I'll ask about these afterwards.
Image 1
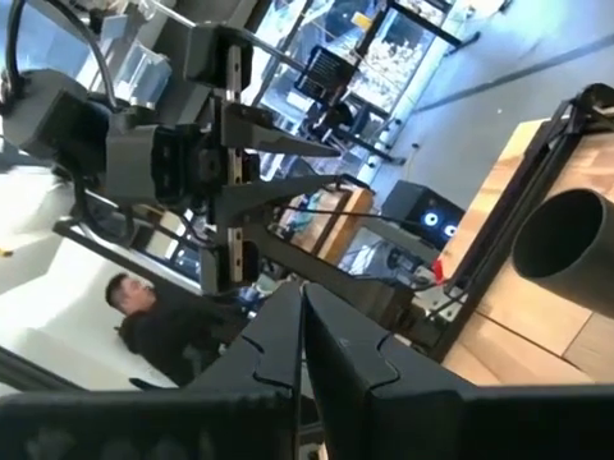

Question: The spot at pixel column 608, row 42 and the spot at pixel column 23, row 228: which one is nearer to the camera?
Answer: Of the spot at pixel column 608, row 42 and the spot at pixel column 23, row 228, the camera is closer to the spot at pixel column 608, row 42.

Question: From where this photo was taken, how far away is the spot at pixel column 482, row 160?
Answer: The distance between the lens and the spot at pixel column 482, row 160 is 9.6 feet.

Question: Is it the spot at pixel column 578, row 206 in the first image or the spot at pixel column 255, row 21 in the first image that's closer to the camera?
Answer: Of the spot at pixel column 578, row 206 in the first image and the spot at pixel column 255, row 21 in the first image, the one in front from the camera's view is the spot at pixel column 578, row 206 in the first image.

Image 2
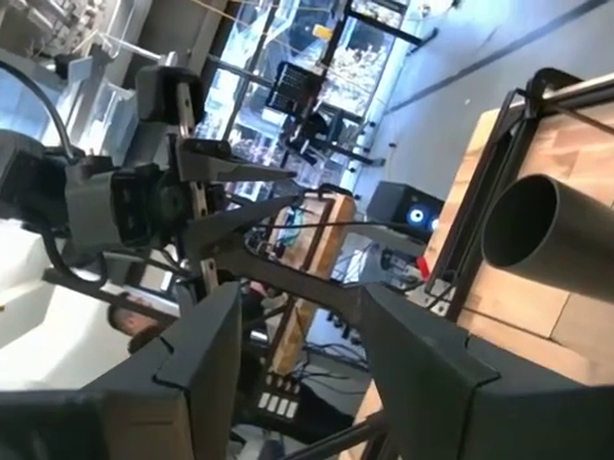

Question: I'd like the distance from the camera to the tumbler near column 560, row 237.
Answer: Relative to the camera, the tumbler near column 560, row 237 sits at a depth of 1.0 feet.

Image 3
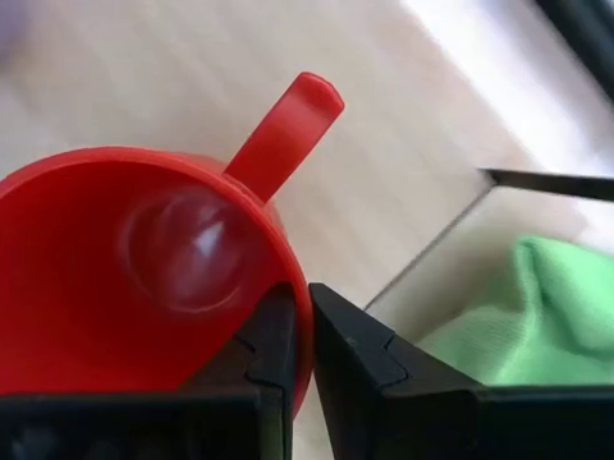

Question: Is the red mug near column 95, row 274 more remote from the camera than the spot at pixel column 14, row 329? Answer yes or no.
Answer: Yes

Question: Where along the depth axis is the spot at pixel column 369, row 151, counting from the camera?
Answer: The spot at pixel column 369, row 151 sits 0.6 feet from the camera.

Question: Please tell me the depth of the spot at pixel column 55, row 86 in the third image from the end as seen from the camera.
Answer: The camera sees the spot at pixel column 55, row 86 in the third image from the end at a depth of 0.9 feet.

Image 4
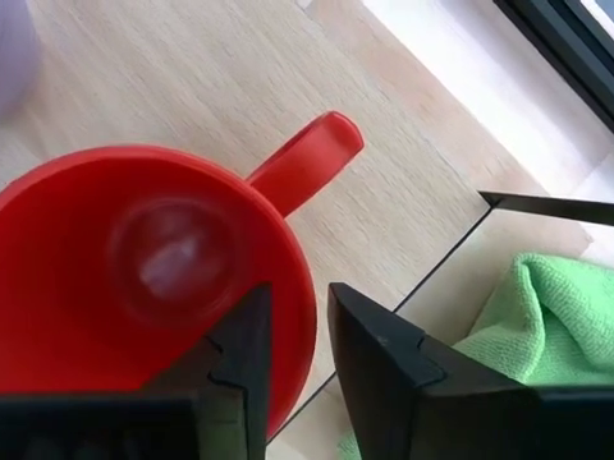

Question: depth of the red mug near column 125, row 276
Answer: From the look of it, the red mug near column 125, row 276 is 0.5 feet from the camera.

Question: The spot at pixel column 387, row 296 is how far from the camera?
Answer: The depth at the spot at pixel column 387, row 296 is 0.7 feet.

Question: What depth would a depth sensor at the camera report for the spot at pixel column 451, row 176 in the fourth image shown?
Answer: The depth at the spot at pixel column 451, row 176 in the fourth image shown is 0.7 feet.

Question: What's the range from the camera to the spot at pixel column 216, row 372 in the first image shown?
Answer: The distance between the lens and the spot at pixel column 216, row 372 in the first image shown is 0.2 feet.

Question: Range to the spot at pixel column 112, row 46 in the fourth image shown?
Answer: Looking through the camera, the spot at pixel column 112, row 46 in the fourth image shown is about 0.6 feet away.

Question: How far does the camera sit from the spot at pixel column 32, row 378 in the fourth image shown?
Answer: The distance from the camera to the spot at pixel column 32, row 378 in the fourth image shown is 0.3 feet.

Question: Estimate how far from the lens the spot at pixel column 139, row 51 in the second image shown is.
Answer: The spot at pixel column 139, row 51 in the second image shown lies at roughly 14.1 feet from the camera.

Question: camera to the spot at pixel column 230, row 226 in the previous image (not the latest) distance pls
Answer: From the lens, the spot at pixel column 230, row 226 in the previous image (not the latest) is about 0.5 feet away.

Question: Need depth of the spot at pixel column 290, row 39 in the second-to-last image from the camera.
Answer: Relative to the camera, the spot at pixel column 290, row 39 in the second-to-last image sits at a depth of 0.6 feet.

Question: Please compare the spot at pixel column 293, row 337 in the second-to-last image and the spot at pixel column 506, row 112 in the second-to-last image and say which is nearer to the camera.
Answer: Looking at the spot at pixel column 293, row 337 in the second-to-last image and the spot at pixel column 506, row 112 in the second-to-last image, the camera sits closer to the spot at pixel column 293, row 337 in the second-to-last image.

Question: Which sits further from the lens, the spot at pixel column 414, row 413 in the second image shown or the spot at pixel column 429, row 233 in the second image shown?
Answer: For the spot at pixel column 429, row 233 in the second image shown versus the spot at pixel column 414, row 413 in the second image shown, the deeper object is the spot at pixel column 429, row 233 in the second image shown.

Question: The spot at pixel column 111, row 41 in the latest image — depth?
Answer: Measured from the camera, the spot at pixel column 111, row 41 in the latest image is 0.6 feet away.

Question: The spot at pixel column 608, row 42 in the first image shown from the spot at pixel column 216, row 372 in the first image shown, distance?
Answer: Measured in 3D, the distance from the spot at pixel column 608, row 42 in the first image shown to the spot at pixel column 216, row 372 in the first image shown is 9.8 feet.

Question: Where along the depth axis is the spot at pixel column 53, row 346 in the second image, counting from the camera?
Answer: Relative to the camera, the spot at pixel column 53, row 346 in the second image sits at a depth of 12.8 feet.

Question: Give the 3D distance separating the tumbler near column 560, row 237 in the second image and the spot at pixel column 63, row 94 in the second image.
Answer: The tumbler near column 560, row 237 in the second image and the spot at pixel column 63, row 94 in the second image sit about 11.8 feet from each other.

